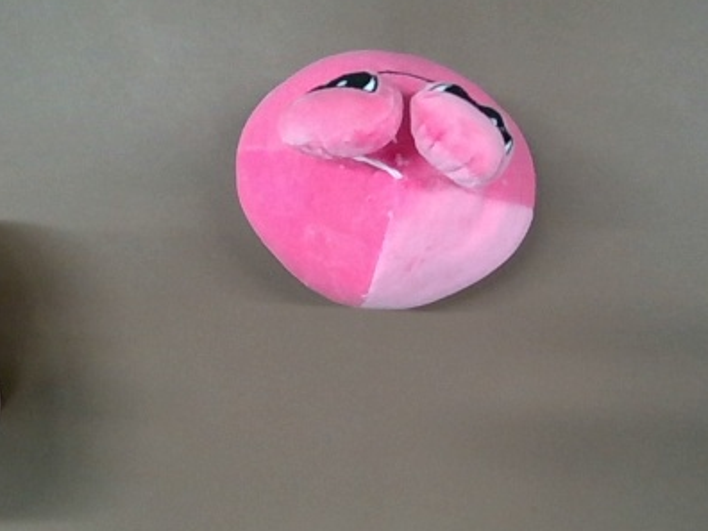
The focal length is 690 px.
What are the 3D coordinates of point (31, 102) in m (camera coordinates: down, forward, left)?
(-0.120, 0.520, 0.239)

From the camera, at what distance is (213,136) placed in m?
0.511

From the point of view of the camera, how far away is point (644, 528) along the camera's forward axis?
0.523 m

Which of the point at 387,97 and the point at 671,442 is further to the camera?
the point at 671,442

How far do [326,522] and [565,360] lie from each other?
0.755 feet

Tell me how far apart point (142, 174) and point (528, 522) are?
15.76 inches

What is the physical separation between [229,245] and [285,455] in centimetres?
17.1

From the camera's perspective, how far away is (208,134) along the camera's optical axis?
511 millimetres

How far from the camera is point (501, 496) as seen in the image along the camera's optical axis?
20.89 inches

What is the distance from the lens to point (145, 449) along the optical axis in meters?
0.554

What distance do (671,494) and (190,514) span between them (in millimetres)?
382

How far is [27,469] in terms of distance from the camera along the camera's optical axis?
0.567m

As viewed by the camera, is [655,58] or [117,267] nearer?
[655,58]

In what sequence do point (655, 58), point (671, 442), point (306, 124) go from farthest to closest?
1. point (671, 442)
2. point (655, 58)
3. point (306, 124)

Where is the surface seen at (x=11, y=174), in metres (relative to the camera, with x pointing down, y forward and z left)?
(-0.069, 0.529, 0.260)

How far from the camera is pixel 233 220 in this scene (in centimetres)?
51.9

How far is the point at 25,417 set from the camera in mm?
560

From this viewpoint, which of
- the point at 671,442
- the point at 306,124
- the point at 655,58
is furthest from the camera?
the point at 671,442

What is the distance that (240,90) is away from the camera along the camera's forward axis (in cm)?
50.4

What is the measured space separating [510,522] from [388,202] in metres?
0.303

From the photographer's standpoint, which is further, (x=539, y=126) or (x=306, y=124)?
(x=539, y=126)

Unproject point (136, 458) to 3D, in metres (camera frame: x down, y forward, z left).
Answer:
(0.158, 0.556, 0.177)
